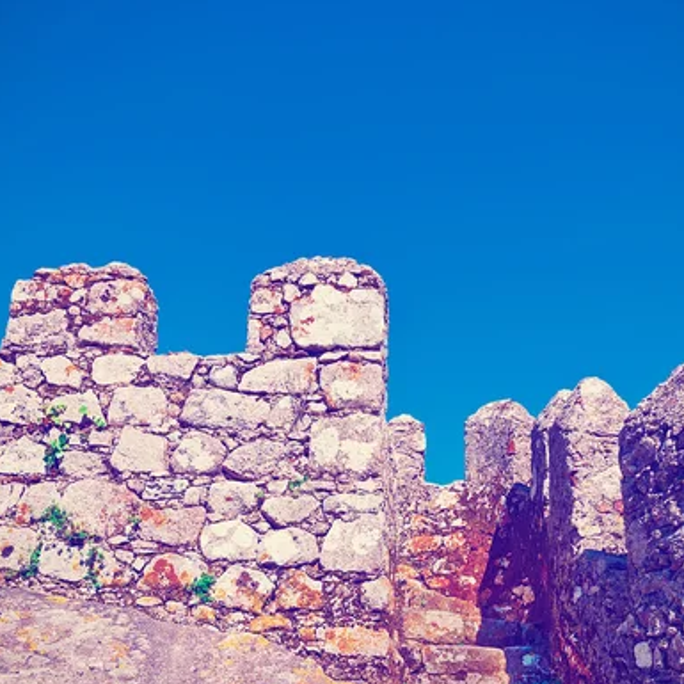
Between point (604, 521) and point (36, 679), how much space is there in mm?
3489

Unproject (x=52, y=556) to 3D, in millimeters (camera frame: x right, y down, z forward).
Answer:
(-1823, 1357, 4969)

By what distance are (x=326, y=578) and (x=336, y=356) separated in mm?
1453

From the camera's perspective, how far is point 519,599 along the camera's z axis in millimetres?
6308

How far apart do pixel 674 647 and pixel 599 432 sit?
2.22 meters

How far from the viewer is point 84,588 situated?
16.1 ft

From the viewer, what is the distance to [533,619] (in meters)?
6.07

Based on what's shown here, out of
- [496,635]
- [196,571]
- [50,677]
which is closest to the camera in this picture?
[50,677]

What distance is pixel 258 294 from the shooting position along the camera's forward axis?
552 centimetres

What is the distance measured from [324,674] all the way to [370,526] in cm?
90

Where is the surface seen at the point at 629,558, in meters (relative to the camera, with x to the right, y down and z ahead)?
(1.51, 1.14, 4.02)

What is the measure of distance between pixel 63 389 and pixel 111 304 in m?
0.67

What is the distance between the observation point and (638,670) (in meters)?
3.72

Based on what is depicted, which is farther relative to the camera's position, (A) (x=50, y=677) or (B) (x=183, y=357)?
(B) (x=183, y=357)

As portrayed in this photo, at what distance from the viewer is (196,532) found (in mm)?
5011

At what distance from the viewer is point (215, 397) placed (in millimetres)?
5297

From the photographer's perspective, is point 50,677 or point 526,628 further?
point 526,628

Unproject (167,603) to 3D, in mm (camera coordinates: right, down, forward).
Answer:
(-1074, 1617, 4850)

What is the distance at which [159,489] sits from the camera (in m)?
5.13

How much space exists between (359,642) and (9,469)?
257 centimetres

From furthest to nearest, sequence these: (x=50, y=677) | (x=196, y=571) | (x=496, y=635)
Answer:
(x=496, y=635) → (x=196, y=571) → (x=50, y=677)

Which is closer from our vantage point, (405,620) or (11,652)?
(11,652)

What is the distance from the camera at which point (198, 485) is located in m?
5.11
